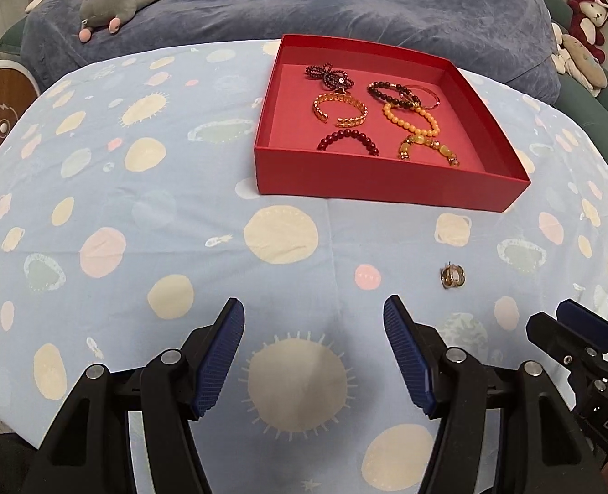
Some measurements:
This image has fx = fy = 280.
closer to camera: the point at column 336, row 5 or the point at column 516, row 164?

The point at column 516, row 164.

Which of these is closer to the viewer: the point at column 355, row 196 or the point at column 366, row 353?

The point at column 366, row 353.

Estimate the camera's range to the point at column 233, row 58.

Approx. 13.3 inches.

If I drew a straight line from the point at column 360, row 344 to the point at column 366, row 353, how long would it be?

Approx. 0.3 inches.

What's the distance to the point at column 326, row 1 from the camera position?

Approx. 25.6 inches.

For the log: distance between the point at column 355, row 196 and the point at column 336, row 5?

Approx. 32.8 inches.

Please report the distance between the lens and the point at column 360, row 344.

Approx. 6.8 inches.

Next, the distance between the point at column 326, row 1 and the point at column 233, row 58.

Approx. 24.9 inches.

